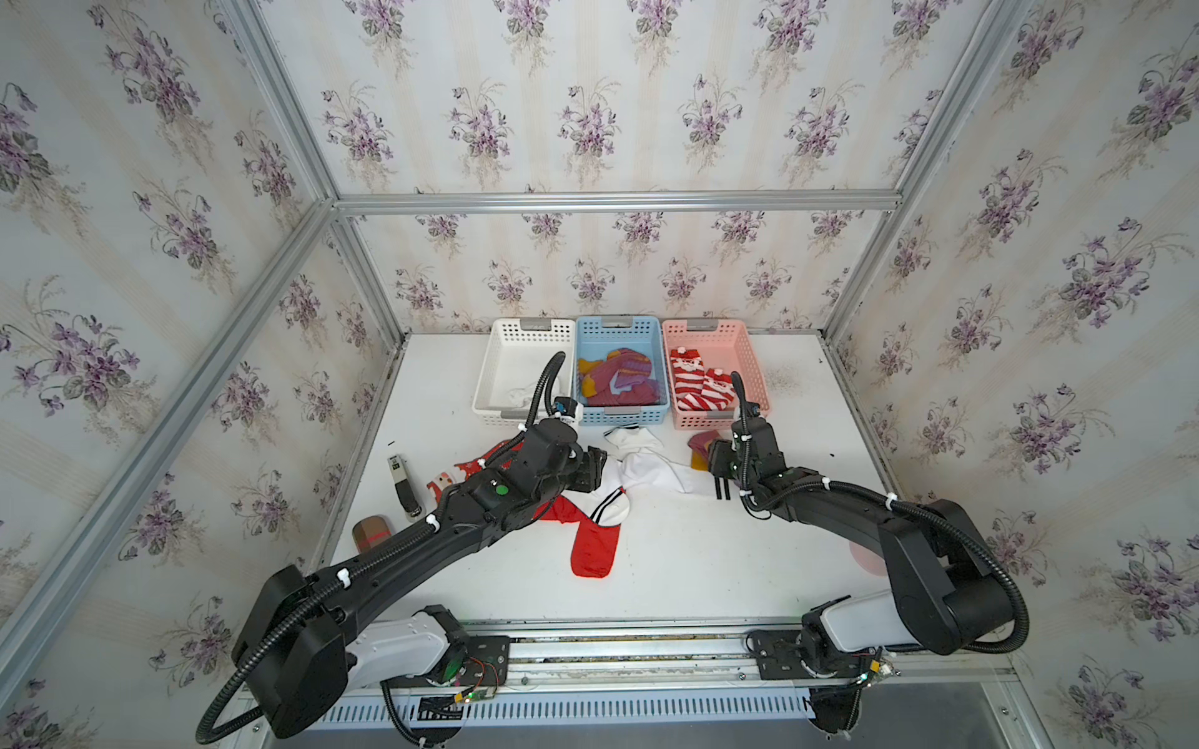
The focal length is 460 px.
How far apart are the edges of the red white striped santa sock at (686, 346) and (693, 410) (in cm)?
19.7
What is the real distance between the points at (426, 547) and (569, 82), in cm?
80.2
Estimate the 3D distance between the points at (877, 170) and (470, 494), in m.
1.012
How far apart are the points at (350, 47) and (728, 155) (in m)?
0.708
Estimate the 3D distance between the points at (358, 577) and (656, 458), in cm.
63.8
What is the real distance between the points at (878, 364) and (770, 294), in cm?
30.5
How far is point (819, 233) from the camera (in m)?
1.057
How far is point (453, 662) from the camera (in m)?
0.650
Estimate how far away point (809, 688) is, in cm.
72.2
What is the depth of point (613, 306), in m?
1.197
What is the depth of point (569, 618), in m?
0.801
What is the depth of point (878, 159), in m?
0.930
